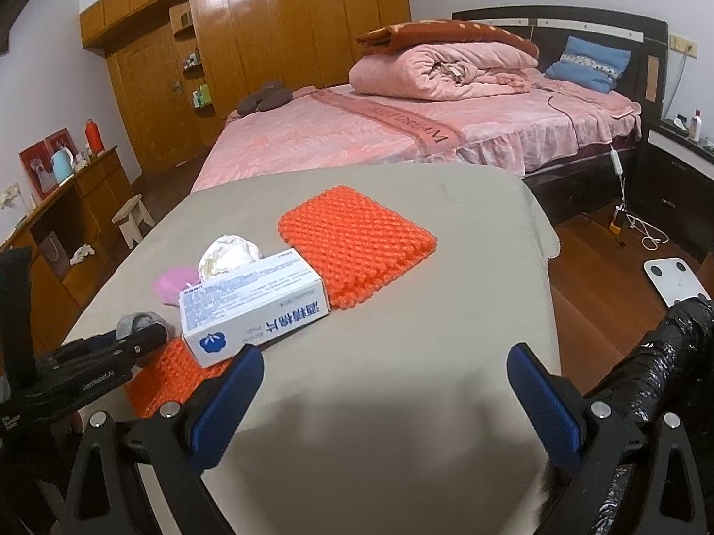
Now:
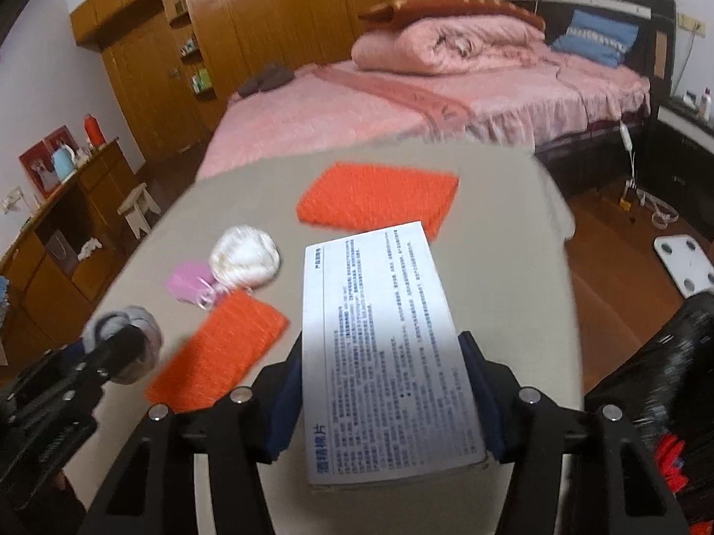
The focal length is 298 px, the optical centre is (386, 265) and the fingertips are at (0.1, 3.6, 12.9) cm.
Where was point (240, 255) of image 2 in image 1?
[227, 261]
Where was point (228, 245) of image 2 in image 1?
[217, 251]
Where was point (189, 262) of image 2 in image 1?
[178, 268]
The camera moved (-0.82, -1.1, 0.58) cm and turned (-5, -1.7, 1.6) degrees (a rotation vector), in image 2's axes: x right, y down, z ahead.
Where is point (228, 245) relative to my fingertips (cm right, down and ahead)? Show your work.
Same point in image 1: (217, 251)
Lens distortion: too large to triangulate
Depth ≈ 22.5 cm
Right of the camera ≈ -13.2 cm
Down from the camera ≈ -1.7 cm
Offset = (right, down, depth) - fingertips = (-13.2, -1.7, 22.5) - (0.1, 3.6, 12.9) = (-13.3, -5.3, 9.6) cm
Between the fingers? no
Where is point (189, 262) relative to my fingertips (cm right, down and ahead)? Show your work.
Same point in image 1: (178, 268)
Lens distortion: too large to triangulate
Depth ≈ 26.2 cm
Right of the camera ≈ -20.6 cm
Down from the camera ≈ -0.3 cm
Offset = (right, down, depth) - fingertips = (-20.6, -0.3, 26.2) - (0.1, 3.6, 12.9) = (-20.7, -3.9, 13.3) cm
Between the fingers? no
